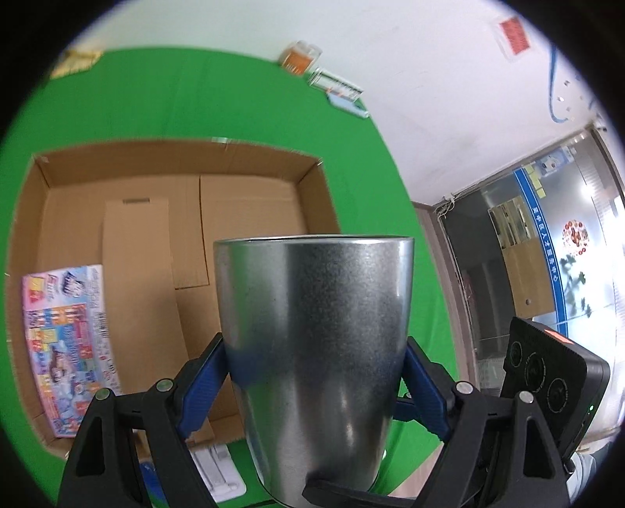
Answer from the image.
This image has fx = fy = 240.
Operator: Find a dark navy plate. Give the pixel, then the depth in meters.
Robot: No dark navy plate in view, so I can't say.
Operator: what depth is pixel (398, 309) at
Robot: 0.078 m
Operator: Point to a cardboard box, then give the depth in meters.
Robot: (241, 156), 0.284 m
